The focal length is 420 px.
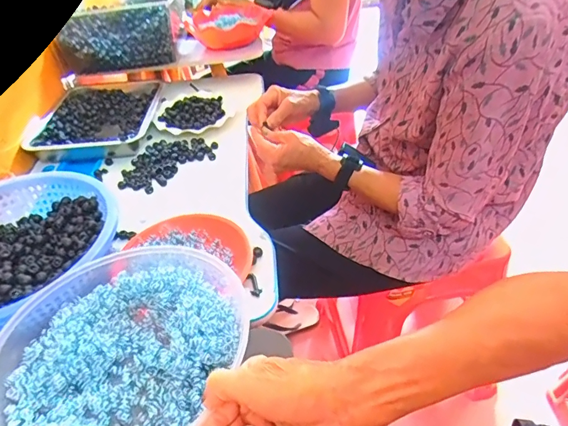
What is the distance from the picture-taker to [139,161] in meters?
0.822

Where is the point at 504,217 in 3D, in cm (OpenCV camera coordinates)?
(36.4, 0.8, 68.5)

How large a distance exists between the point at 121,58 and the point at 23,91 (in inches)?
9.51

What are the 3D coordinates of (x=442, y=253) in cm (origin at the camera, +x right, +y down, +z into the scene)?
(26.2, 6.7, 68.7)

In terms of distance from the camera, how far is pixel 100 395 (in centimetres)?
35.4

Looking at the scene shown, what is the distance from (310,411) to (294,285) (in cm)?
53.6

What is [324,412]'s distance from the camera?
0.891 ft

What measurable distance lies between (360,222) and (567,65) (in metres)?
0.369

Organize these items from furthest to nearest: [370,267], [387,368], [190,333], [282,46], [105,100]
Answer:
[282,46] > [105,100] > [370,267] > [190,333] > [387,368]

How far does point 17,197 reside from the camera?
0.646 m

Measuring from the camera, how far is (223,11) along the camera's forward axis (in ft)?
3.848

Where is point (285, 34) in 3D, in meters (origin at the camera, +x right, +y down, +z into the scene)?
(0.006, -0.536, 1.250)

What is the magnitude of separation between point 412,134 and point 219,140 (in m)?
0.408

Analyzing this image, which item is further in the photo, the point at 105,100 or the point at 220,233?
the point at 105,100

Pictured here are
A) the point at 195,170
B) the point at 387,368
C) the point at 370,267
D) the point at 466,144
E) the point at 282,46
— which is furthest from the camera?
the point at 282,46

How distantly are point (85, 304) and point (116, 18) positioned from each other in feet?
3.123

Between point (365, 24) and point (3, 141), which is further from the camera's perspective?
point (365, 24)

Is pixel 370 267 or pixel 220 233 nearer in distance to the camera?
pixel 220 233

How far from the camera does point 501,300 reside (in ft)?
1.043

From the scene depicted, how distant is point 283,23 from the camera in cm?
121.1

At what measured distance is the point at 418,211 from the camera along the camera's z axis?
63.5 centimetres

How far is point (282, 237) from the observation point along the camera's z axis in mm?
774

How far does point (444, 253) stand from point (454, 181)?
16.4 centimetres
